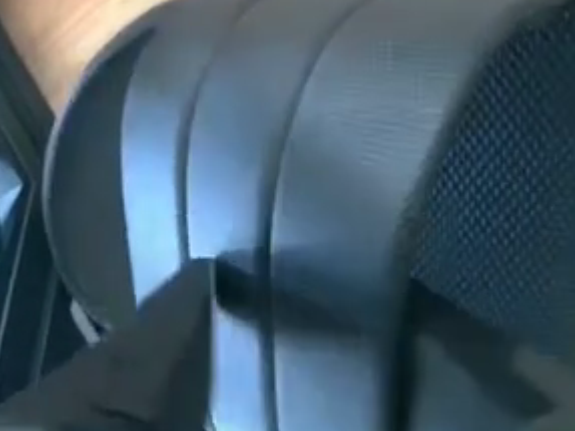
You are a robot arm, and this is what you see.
In this image, which is closer: the ribbed strap at (253,195) or the point at (19,371)?
the ribbed strap at (253,195)
Find the distance between the point at (329,145) and the camera.
8.8 cm
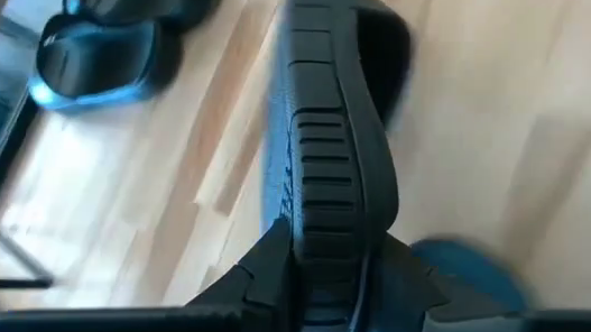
In this image, which is closer: the black slide at (328,138) or the point at (119,183)?
the black slide at (328,138)
Find the distance between the point at (297,80) and the camera.
10.3 cm
